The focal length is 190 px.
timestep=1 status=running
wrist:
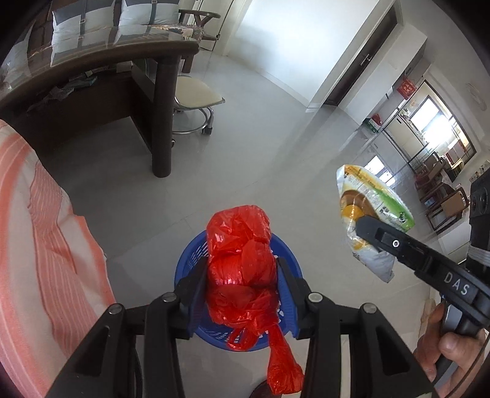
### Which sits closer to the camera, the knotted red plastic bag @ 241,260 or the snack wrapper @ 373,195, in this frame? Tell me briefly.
The knotted red plastic bag, I think.

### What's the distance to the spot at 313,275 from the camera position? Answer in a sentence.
It's about 674 mm away.

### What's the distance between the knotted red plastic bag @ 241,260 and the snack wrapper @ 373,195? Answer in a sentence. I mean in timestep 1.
I'd say 116 mm.

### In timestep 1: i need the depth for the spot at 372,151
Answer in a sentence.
It's about 1902 mm away.

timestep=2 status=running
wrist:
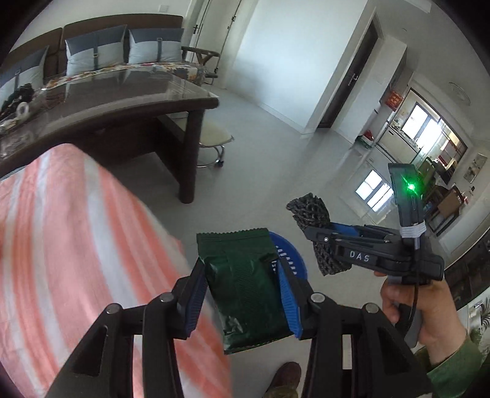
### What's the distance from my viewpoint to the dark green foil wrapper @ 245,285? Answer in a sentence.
Its depth is about 107 mm.

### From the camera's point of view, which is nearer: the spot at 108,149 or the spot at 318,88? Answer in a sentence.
I'd say the spot at 108,149.

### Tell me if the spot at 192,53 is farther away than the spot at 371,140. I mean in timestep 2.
no

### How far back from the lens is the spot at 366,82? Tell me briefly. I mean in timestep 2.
1955 mm or so.

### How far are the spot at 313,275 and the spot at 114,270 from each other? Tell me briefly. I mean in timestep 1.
Roughly 699 mm in a straight line.

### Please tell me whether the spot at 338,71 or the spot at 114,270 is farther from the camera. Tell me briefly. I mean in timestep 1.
The spot at 338,71.

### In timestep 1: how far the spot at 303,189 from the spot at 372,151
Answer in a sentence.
My estimate is 1827 mm.

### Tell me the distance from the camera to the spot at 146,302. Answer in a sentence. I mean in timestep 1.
I'd estimate 433 mm.

